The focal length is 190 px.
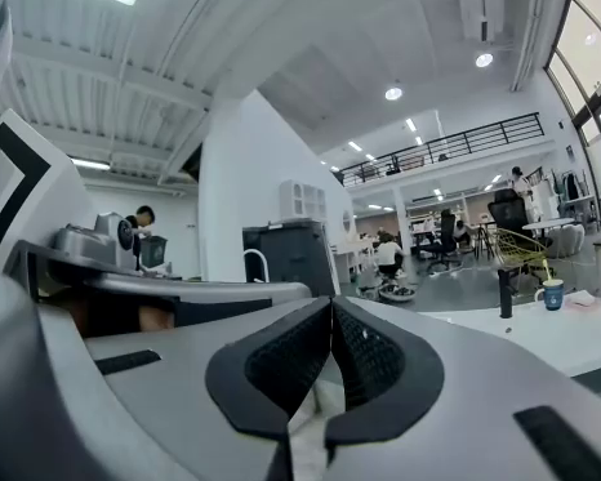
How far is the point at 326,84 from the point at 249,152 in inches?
163.28

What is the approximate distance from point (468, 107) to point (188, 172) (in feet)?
25.539

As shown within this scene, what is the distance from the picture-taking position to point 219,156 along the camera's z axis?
1.568 m

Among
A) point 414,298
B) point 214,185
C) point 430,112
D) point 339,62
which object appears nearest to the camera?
point 214,185

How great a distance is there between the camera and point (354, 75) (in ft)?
13.689

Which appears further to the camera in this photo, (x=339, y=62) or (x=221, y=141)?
(x=339, y=62)

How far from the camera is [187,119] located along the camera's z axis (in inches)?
82.87

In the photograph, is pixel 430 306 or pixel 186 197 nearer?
pixel 430 306

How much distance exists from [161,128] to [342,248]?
3.309 metres

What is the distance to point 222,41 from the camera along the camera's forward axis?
3.672 feet

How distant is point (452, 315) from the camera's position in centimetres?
59.8

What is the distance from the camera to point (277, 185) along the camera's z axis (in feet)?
10.032

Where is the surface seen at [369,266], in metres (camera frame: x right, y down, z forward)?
(1.756, 0.703, 4.861)

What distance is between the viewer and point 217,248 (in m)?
1.551

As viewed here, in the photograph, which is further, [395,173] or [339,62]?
[395,173]

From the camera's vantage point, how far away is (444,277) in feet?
8.043

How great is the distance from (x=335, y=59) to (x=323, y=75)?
0.627 metres

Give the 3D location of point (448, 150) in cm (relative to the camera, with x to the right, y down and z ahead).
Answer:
(449.7, -264.4, 447.5)

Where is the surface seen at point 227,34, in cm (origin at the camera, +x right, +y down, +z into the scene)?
(-69.6, -164.9, 105.0)

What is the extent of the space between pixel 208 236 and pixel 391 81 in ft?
20.711

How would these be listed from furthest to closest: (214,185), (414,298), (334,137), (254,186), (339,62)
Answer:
1. (334,137)
2. (339,62)
3. (254,186)
4. (414,298)
5. (214,185)

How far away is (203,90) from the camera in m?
1.698

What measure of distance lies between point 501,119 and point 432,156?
8.191 feet
